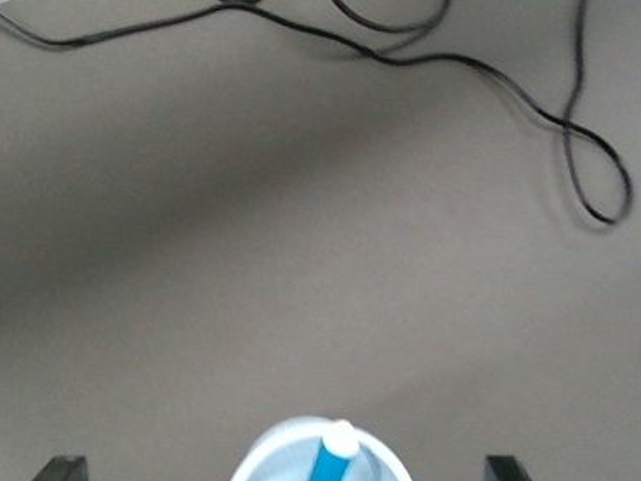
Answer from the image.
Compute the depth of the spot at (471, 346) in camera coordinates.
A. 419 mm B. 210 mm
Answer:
A
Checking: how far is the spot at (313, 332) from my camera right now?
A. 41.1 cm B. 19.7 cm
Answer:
A
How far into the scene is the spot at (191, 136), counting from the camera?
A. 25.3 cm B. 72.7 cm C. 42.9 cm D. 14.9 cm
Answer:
C
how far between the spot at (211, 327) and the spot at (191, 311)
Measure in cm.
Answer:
1.5 cm.
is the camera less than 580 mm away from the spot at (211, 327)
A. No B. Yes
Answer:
B
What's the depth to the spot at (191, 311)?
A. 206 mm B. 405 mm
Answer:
B
